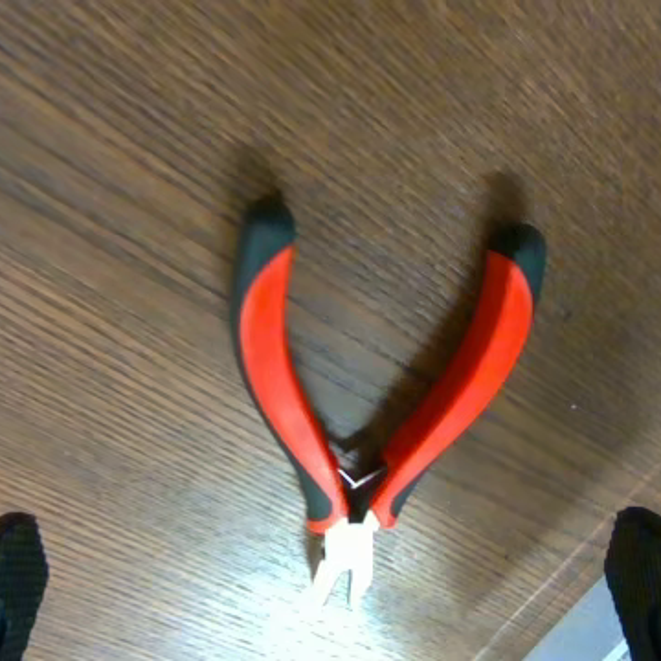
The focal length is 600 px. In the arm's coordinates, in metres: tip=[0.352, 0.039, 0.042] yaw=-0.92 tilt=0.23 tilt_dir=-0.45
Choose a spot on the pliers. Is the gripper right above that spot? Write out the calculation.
Pliers: pixel (458, 401)
Spot straight below the gripper: (287, 418)
Offset right in the picture ≈ 0.041 m
Offset up in the picture ≈ 0.001 m
Picture right, in the arm's axes = (cos(yaw), sin(yaw)) = (cos(-0.92), sin(-0.92)) = (0.606, -0.796)
Picture up, in the arm's axes = (-sin(yaw), cos(yaw)) = (0.796, 0.606)
Move = offset right × picture right + offset up × picture up = 0.041 × (0.606, -0.796) + 0.001 × (0.796, 0.606) = (0.026, -0.032) m
Goal = tip + move = (0.352, 0.039) + (0.026, -0.032) = (0.378, 0.007) m
Distance to move = √(0.026² + (-0.032)²) = 0.041 m
Lined up (within 0.02 m)? 0.041 ≥ 0.02, so no
